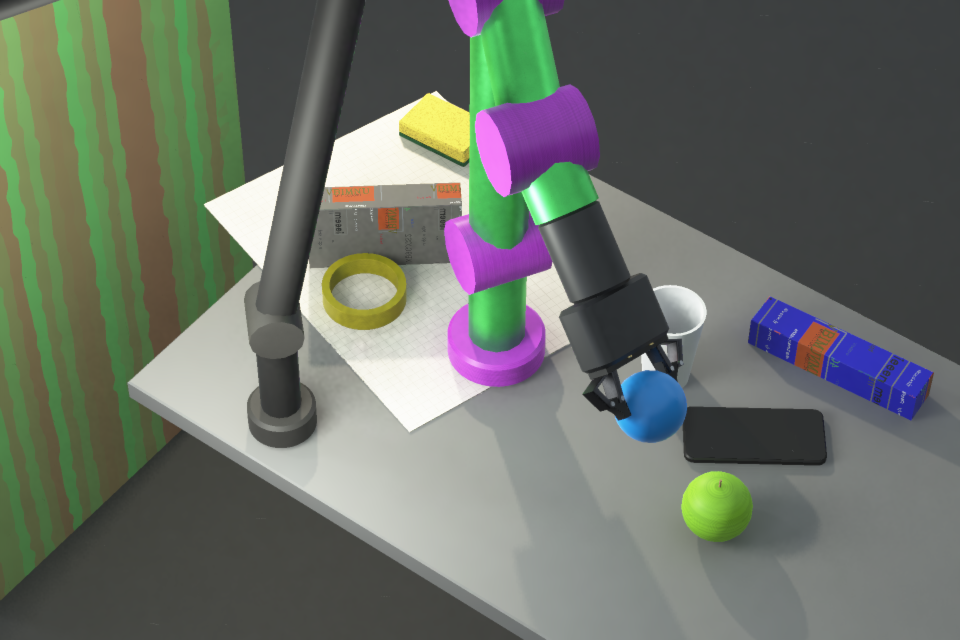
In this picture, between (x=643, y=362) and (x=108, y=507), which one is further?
(x=108, y=507)

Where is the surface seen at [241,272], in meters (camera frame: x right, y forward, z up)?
(-0.338, 3.389, 0.067)

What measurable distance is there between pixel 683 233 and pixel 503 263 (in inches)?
13.99

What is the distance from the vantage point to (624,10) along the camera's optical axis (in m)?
4.073

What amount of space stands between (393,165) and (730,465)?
57.0 centimetres

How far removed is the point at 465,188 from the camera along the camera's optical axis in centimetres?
276.7

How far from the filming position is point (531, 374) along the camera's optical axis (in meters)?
2.572

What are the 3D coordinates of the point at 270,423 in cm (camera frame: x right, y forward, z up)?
(-21.8, 249.0, -10.8)

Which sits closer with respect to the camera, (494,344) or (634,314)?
(634,314)

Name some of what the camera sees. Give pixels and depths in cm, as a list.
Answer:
- sponge (438,128): 279.8 cm

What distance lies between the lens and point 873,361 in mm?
2548

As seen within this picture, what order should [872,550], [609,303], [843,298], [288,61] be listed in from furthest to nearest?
[288,61] → [843,298] → [872,550] → [609,303]

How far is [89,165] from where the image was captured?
295.0cm

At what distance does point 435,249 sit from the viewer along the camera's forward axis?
8.757 ft

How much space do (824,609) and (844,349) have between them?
0.315m

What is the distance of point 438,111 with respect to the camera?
9.244 ft

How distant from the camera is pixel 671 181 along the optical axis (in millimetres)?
3801

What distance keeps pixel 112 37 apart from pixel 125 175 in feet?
0.736
